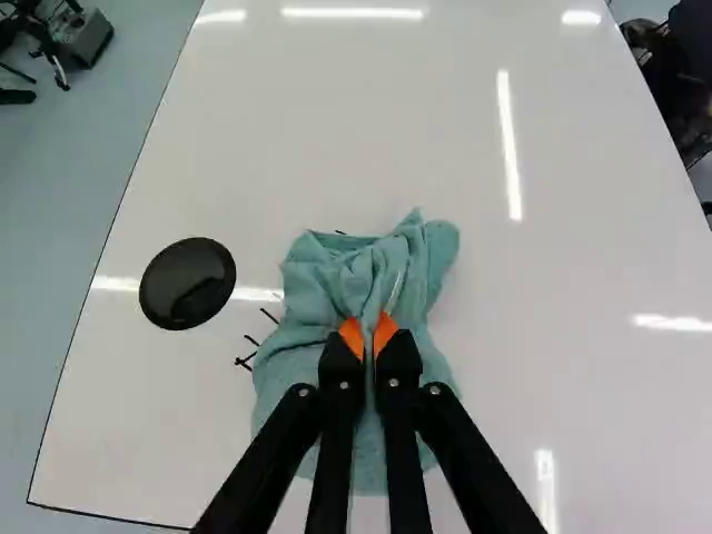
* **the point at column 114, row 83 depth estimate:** 144.2 centimeters
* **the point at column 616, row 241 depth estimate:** 24.6 centimeters
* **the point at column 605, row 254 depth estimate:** 24.2 centimeters
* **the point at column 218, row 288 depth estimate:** 24.1 centimeters
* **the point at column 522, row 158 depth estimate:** 27.7 centimeters
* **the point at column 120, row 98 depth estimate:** 140.1 centimeters
